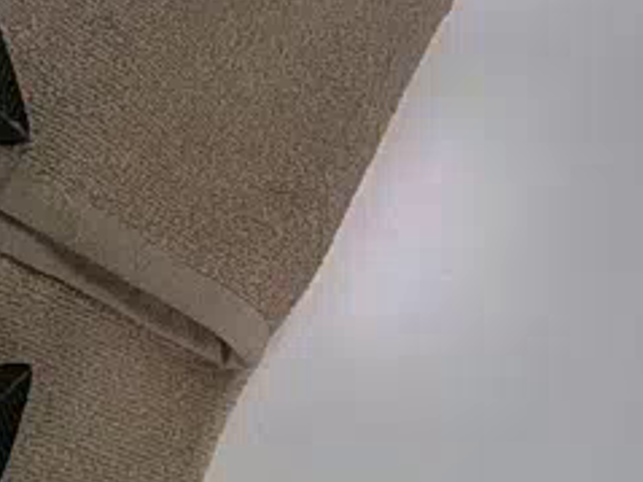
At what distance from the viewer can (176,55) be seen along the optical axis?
0.742 ft

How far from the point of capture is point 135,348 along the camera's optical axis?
0.21 m

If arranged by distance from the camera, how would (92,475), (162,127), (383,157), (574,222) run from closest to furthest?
(92,475) → (162,127) → (383,157) → (574,222)

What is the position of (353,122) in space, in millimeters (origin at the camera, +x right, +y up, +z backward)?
(13, 51, -257)

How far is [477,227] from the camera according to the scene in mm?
324

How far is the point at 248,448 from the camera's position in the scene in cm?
22.8

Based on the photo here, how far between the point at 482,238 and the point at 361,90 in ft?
0.38

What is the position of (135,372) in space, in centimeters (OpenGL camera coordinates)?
(-6.8, -4.8, -20.7)

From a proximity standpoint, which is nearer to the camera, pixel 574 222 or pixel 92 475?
pixel 92 475

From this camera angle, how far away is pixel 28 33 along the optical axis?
0.639ft

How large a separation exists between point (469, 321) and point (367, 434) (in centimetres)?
8.6

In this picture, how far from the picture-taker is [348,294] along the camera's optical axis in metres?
0.27

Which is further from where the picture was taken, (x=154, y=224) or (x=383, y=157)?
(x=383, y=157)

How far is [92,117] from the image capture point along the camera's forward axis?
0.20 metres

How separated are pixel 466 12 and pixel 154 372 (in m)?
0.26

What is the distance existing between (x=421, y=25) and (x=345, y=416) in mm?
190

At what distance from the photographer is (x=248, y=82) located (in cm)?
24.3

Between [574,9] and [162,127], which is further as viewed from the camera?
[574,9]

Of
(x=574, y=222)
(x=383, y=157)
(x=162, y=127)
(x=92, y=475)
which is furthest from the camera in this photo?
(x=574, y=222)

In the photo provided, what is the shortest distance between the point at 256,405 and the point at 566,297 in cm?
21.7

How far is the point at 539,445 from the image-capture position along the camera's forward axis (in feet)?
1.10

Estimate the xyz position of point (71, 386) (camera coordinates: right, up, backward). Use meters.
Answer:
(-0.087, -0.051, -0.193)

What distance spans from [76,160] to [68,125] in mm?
13
